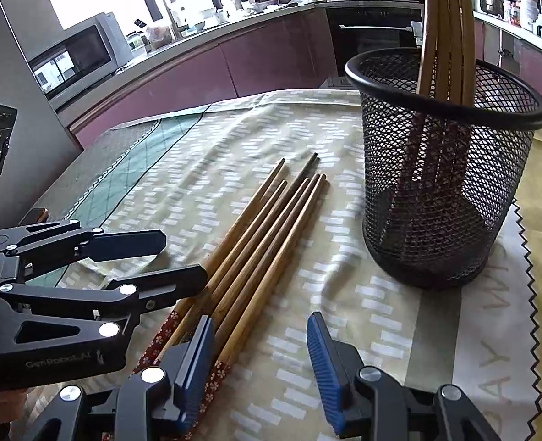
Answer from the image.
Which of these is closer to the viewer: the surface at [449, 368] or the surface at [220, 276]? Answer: the surface at [449, 368]
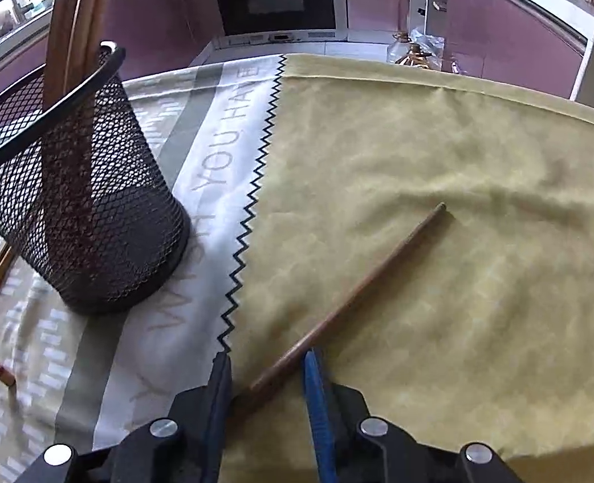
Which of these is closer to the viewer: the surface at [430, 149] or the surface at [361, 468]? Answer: the surface at [361, 468]
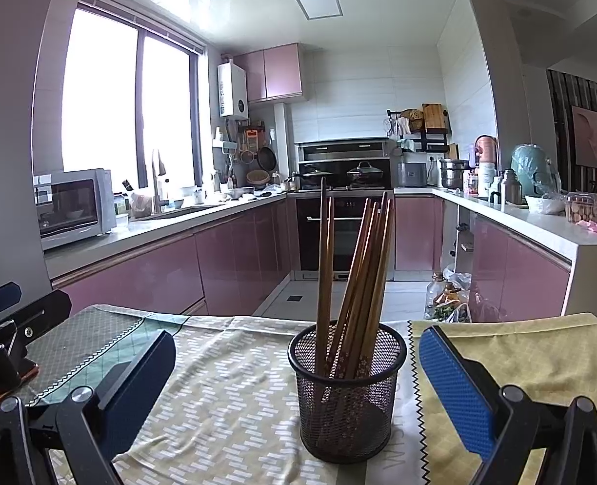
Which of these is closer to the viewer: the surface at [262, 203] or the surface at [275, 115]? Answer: the surface at [262, 203]
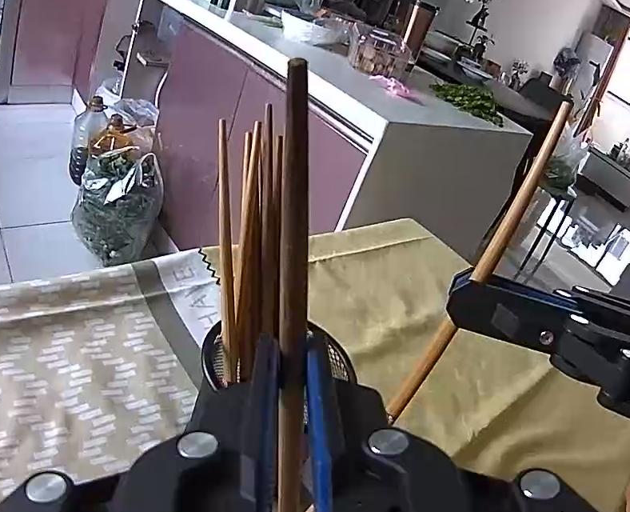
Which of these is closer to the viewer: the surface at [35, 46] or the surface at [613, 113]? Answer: the surface at [35, 46]
